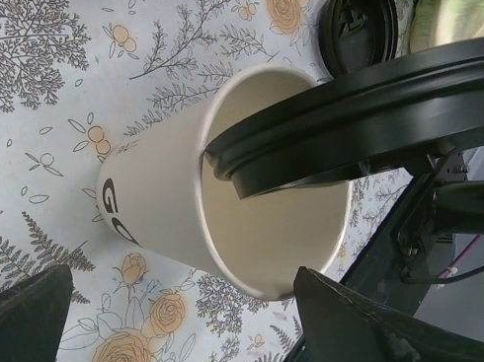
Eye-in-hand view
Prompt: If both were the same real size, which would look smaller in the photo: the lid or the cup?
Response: The cup.

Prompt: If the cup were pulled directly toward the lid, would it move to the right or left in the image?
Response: Right.

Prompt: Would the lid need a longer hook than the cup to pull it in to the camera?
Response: No.

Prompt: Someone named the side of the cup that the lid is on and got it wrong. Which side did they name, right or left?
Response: Left.

